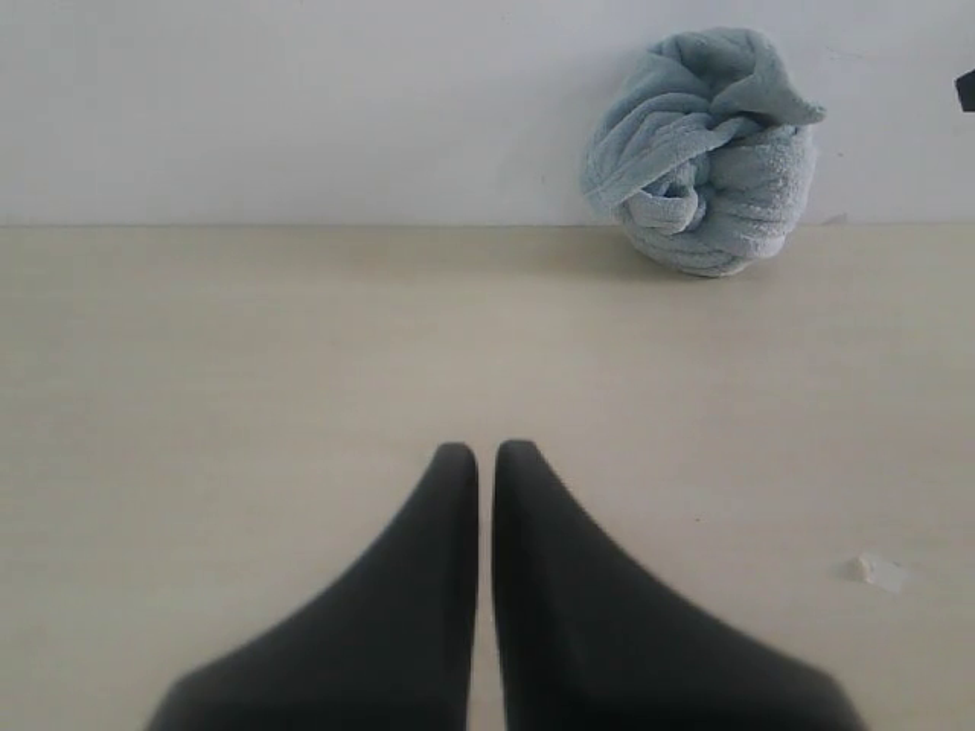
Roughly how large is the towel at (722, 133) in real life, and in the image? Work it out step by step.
Actual span ≈ 17.4 cm
Edge pixels: (649, 254), (774, 49)
Span in the image = √((774 − 649)² + (254 − 49)²) = 240 px
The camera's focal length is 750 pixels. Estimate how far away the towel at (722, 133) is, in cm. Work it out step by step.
Depth = focal length × actual span ÷ span in the image = 750 × 17.4 ÷ 240 = 54.4 cm
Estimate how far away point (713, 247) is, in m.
0.577
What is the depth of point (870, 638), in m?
0.324
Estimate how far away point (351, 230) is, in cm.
69.7
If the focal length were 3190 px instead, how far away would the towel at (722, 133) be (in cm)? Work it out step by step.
Depth = focal length × actual span ÷ span in the image = 3190 × 17.4 ÷ 240 = 231.3 cm
